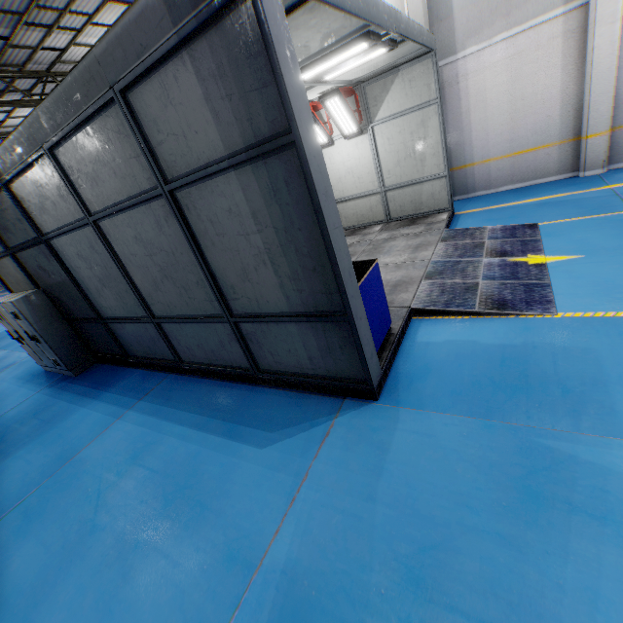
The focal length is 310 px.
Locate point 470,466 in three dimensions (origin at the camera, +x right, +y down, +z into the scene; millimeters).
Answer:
(1503, 1466, 2941)

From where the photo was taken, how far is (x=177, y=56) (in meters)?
2.84

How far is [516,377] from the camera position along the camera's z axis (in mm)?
3664

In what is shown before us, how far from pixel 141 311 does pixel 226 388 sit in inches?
86.1

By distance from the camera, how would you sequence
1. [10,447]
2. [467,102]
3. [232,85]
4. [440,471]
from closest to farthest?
1. [232,85]
2. [440,471]
3. [10,447]
4. [467,102]

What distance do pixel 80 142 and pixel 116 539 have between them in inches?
191

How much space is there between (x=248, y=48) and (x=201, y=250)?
227 cm

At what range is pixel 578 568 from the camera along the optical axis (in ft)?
6.99

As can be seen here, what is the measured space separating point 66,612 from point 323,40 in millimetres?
7217

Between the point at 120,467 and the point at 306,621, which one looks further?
the point at 120,467

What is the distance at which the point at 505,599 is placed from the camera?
6.93 feet

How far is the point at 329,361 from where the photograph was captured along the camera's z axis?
4.11m

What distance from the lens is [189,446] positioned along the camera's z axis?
437cm

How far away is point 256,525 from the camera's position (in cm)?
309

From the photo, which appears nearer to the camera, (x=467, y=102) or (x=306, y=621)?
(x=306, y=621)

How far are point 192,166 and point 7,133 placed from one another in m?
22.6

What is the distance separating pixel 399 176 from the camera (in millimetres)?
9648

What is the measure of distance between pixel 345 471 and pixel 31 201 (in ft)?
22.1

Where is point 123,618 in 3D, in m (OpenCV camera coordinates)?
(-1.66, 2.70, 2.74)

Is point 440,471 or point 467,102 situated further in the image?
point 467,102

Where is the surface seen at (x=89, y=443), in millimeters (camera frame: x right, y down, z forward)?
(-3696, 2192, 5176)

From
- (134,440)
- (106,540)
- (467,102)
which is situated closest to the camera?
(106,540)

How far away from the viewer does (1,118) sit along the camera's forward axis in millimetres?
15625
